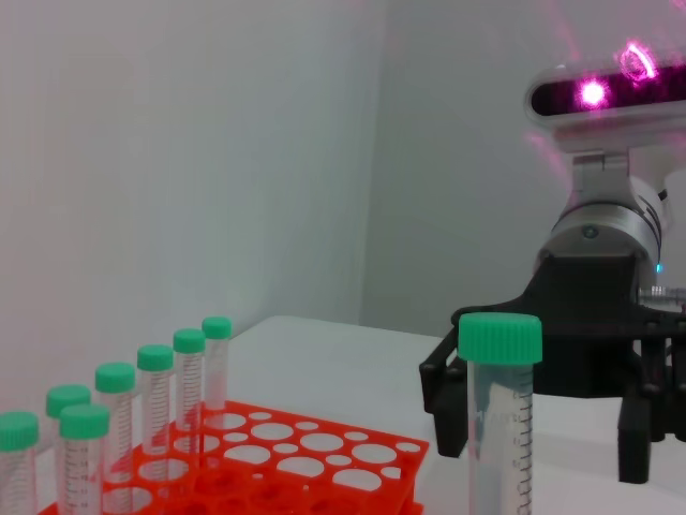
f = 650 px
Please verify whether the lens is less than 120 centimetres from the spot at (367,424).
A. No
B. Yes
B. Yes
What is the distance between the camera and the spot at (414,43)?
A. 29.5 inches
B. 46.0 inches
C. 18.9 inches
B. 46.0 inches
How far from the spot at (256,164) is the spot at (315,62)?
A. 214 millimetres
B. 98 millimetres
A. 214 millimetres
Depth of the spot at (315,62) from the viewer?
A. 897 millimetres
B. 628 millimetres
A. 897 millimetres
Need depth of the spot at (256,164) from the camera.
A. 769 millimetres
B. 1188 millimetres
A. 769 millimetres
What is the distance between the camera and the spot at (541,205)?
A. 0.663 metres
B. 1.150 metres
B. 1.150 metres
